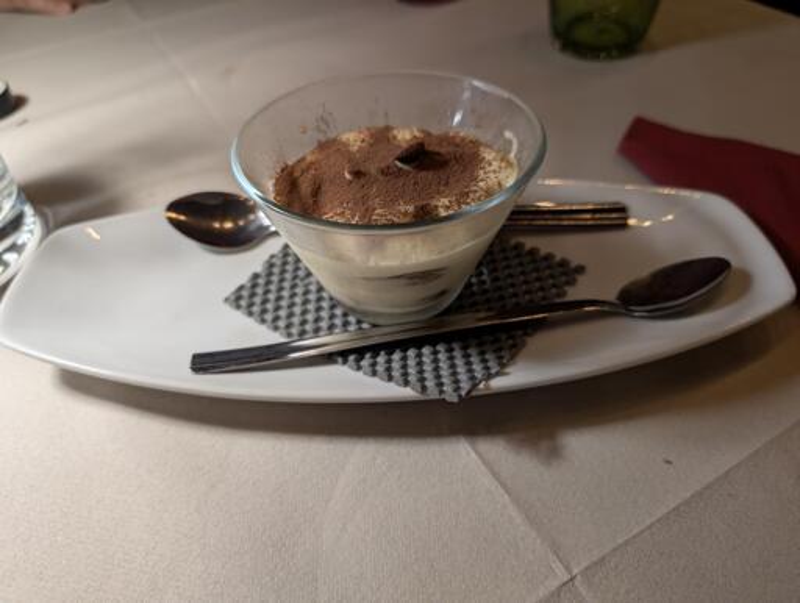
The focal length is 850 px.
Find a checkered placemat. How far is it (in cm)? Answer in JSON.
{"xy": [416, 360], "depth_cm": 27.1}
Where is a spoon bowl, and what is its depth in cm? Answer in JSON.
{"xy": [219, 219], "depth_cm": 33.1}
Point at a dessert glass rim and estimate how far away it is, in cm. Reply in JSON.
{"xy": [417, 224], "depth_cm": 25.0}
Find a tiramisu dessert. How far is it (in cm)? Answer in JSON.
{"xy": [394, 199], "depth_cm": 28.6}
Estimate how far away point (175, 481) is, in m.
0.258
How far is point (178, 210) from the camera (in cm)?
33.4
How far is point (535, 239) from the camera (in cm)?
31.6
